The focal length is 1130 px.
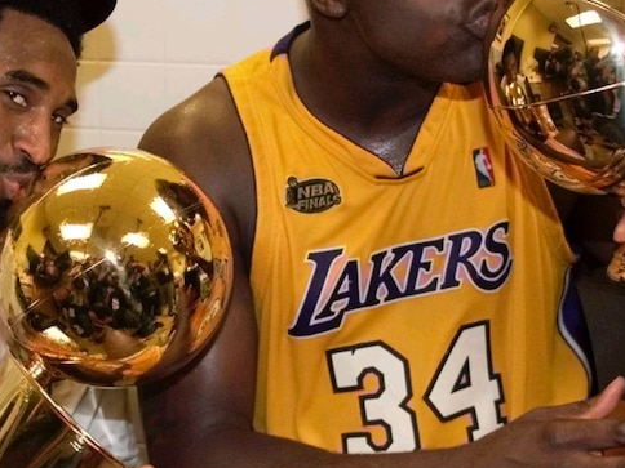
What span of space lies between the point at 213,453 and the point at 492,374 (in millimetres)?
352

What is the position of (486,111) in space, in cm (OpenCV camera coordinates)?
(20, -14, 134)

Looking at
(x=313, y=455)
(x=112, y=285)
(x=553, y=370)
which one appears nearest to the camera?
(x=112, y=285)

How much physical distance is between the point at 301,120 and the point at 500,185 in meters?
0.24

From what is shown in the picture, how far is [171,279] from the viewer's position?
0.94 metres

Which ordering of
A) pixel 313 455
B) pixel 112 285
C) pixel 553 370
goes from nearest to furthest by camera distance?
pixel 112 285 < pixel 313 455 < pixel 553 370

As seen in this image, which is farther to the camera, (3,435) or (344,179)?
(344,179)

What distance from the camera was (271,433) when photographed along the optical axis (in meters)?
1.29

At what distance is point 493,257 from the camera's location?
4.28ft

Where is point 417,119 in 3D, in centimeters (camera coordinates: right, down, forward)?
(12, -13, 131)

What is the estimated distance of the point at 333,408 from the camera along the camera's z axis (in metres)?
1.28

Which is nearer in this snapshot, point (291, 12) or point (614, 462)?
point (614, 462)

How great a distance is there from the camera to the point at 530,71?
921 mm

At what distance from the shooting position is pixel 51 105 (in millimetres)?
1152

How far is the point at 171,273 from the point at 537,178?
54 centimetres

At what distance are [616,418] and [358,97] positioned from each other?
1.47 ft

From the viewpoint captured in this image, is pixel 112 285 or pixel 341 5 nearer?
pixel 112 285

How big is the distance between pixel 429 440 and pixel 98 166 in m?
0.52

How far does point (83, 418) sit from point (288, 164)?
14.9 inches

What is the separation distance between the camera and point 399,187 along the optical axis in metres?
1.28

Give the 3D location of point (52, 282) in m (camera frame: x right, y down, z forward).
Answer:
(-0.22, 0.04, 0.93)

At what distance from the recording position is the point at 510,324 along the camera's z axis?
1324 mm

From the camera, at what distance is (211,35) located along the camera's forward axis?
63.7 inches
